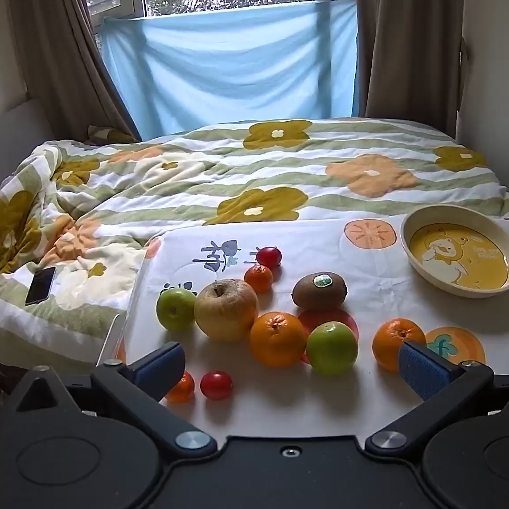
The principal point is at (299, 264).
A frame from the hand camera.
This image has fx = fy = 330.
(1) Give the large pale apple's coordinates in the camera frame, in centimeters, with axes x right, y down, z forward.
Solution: (-6.6, 3.8, 33.5)
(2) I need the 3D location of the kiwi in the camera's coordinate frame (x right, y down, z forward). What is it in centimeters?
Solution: (3.7, 2.4, 38.1)
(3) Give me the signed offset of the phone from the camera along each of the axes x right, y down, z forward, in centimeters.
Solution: (-66.7, 4.5, 70.3)
